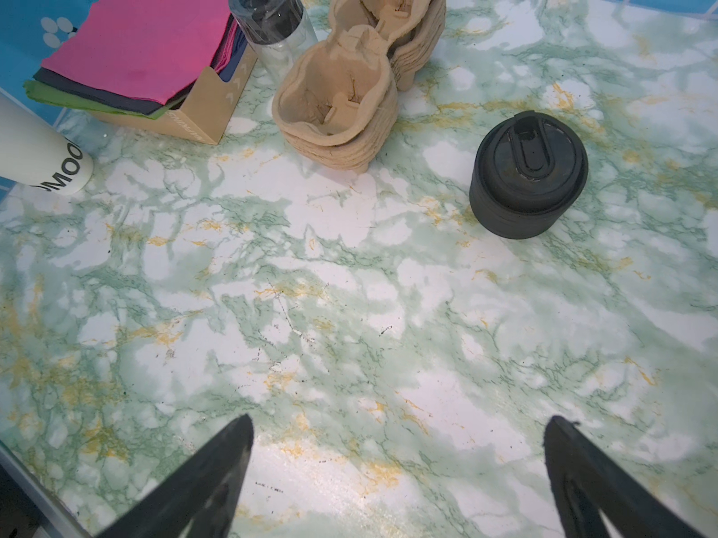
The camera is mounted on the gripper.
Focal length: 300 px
**Question:** If tape were laid horizontally from the left edge of the picture, which would it reach only using more tape, the black sip lid at 529,180 or the top lid at 269,19?
**Answer:** The black sip lid.

**Question:** If the image is rotated 180 degrees, which side of the top lid at 269,19 does the black sip lid at 529,180 end up on: left or right?
**Answer:** Left.

**Question:** Trimming the picture strip by strip from its top, does the top lid at 269,19 survive longer than the black sip lid at 529,180?
**Answer:** No.

